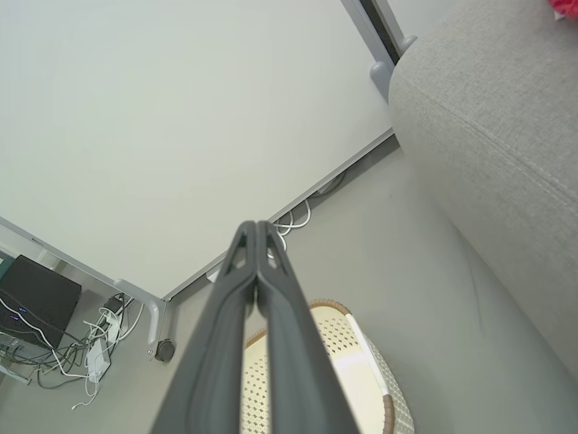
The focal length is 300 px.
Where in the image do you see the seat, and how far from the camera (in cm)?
(525, 157), 22.2 cm

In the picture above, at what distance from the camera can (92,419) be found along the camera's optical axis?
3.129 ft

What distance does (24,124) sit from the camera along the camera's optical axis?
0.581m

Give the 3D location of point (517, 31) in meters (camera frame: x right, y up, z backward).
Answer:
(0.204, 0.166, -0.270)

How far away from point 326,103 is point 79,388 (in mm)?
1465

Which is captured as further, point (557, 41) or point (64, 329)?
point (64, 329)

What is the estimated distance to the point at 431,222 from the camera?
637 millimetres

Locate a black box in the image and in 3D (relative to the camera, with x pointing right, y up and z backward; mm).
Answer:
[26, 295], at (-1577, -476, -1583)

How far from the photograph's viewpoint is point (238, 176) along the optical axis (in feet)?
2.506

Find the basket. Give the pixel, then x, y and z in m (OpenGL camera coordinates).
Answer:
(357, 368), at (0.120, -0.269, -0.532)

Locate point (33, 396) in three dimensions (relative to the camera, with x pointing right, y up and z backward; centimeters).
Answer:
(-137.5, -97.3, -140.2)

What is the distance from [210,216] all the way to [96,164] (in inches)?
12.39

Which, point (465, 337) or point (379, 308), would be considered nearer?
point (465, 337)

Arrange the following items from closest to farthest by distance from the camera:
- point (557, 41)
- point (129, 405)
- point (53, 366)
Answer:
point (557, 41) < point (129, 405) < point (53, 366)

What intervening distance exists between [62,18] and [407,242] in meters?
0.810

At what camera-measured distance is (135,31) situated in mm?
533

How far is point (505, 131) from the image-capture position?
0.792 feet

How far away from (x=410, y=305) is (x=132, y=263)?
0.771 metres

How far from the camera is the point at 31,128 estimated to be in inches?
23.23

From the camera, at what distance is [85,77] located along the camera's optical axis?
55.8 cm
